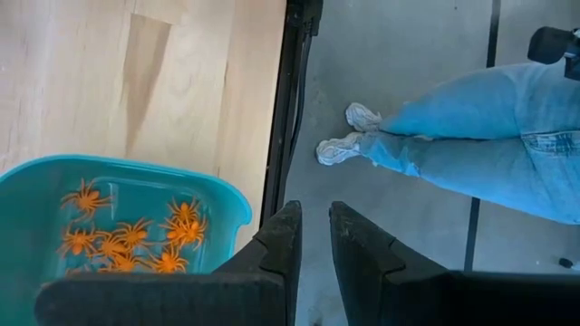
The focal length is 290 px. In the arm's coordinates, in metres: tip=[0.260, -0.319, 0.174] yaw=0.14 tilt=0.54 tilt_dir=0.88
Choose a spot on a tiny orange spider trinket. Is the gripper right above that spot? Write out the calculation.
Tiny orange spider trinket: pixel (87, 200)
Spot straight below the gripper: (248, 194)
Gap right in the image ≈ -0.109 m
Gap up in the image ≈ -0.006 m
Image right, in the arm's axes = (cos(yaw), sin(yaw)) = (cos(0.14), sin(0.14)) = (0.990, 0.140)
Image up, in the arm's axes = (-sin(yaw), cos(yaw)) = (-0.140, 0.990)
Move = gap right * image right + gap up * image up = -0.109 * (0.990, 0.140) + (-0.006) * (-0.140, 0.990) = (-0.107, -0.021) m
New position = tip + move = (0.260, -0.319) + (-0.107, -0.021) = (0.153, -0.340) m
Length of the move = sqrt((-0.107)^2 + (-0.021)^2) = 0.109 m
Lined up (within 0.02 m)? 0.109 >= 0.02, so no
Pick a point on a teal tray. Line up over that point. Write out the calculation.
Teal tray: pixel (143, 186)
Spot straight below the gripper: (248, 194)
Gap right in the image ≈ -0.069 m
Gap up in the image ≈ 0.004 m
Image right, in the arm's axes = (cos(yaw), sin(yaw)) = (cos(0.14), sin(0.14)) = (0.990, 0.140)
Image up, in the arm's axes = (-sin(yaw), cos(yaw)) = (-0.140, 0.990)
Move = gap right * image right + gap up * image up = -0.069 * (0.990, 0.140) + 0.004 * (-0.140, 0.990) = (-0.069, -0.006) m
New position = tip + move = (0.260, -0.319) + (-0.069, -0.006) = (0.191, -0.325) m
Length of the move = sqrt((-0.069)^2 + (-0.006)^2) = 0.069 m
Lined up before the move (within 0.02 m)? 0.069 >= 0.02, so no
